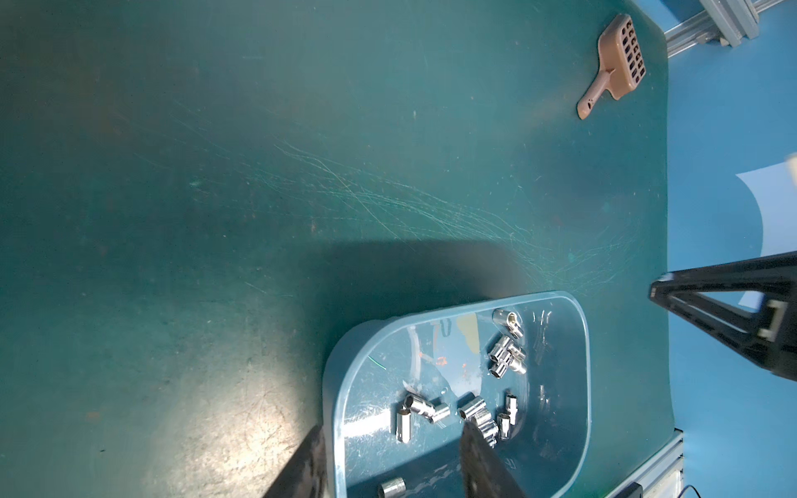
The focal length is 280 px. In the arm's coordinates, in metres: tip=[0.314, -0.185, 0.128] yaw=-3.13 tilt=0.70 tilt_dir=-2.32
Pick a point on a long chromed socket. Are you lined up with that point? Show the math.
Long chromed socket: at (402, 416)
Going straight down, the gripper lands at: (343, 369)
Error right in the image ~ 0.069 m
Error up in the image ~ -0.063 m
Image right, in the arm's axes = (cos(yaw), sin(yaw)) = (cos(-3.13), sin(-3.13)) = (-1.000, -0.012)
Image up, in the arm's axes = (-sin(yaw), cos(yaw)) = (0.012, -1.000)
Move = error right * image right + error up * image up = 0.069 * (-1.000, -0.012) + (-0.063) * (0.012, -1.000) = (-0.070, 0.062) m
New position = tip + move = (0.314, -0.185) + (-0.070, 0.062) = (0.244, -0.123) m
Length of the move = sqrt((-0.070)**2 + 0.062**2) = 0.094 m
Lined up (within 0.02 m)? 0.094 >= 0.02, so no
